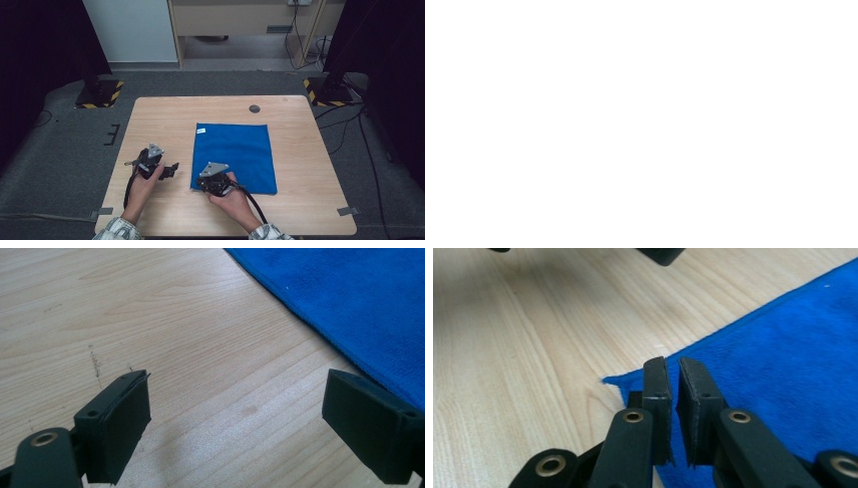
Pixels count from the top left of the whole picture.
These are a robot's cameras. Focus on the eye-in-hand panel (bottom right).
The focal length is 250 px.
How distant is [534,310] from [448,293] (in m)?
0.082

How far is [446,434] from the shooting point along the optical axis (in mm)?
138

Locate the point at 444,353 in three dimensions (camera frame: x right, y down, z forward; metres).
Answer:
(-0.137, -0.010, 0.170)

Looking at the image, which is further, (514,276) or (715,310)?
(514,276)

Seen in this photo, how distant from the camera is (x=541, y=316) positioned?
183 millimetres

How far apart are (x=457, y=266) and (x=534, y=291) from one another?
9.1 centimetres

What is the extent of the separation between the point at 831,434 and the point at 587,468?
0.402 feet

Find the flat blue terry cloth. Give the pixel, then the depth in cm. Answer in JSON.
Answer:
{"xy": [807, 356], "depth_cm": 14.5}

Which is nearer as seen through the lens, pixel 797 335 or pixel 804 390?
pixel 804 390

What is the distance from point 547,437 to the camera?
0.133 metres

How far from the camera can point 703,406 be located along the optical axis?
74 mm

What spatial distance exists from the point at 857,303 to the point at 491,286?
0.278m

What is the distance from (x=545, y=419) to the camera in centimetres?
13.8

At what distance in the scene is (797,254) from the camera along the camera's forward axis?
20.1 centimetres

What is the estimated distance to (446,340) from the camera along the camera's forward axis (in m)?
0.176

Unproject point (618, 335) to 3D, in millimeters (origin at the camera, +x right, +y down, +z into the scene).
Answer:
(-18, -21, 167)

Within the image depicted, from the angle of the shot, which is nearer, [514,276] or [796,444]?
[796,444]

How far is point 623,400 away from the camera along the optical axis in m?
0.141
